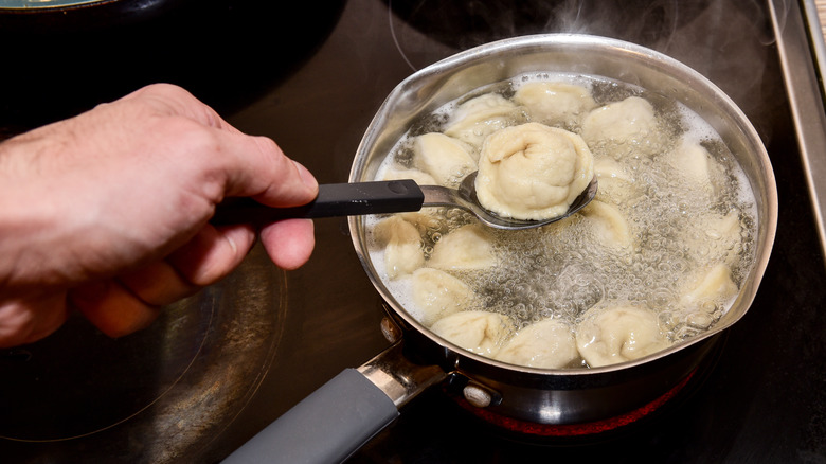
(1) Distance of the dumpling seen at x=533, y=171 from the lens? Measure in millimetres.
Solution: 302
(2) the depth at the pot rim seen at x=633, y=55? Measure in millimetres.
Solution: 343
(3) How wide should I open the fingers to get around the dumpling seen at x=533, y=171? Measure in millimetres.
Solution: 45
(4) How much is the width of the pot rim seen at x=633, y=55? Measure in millimetres.
Solution: 170
(5) How far does the camera sit from the metal spoon seen at x=384, y=204? Measure in millimetres.
Solution: 273
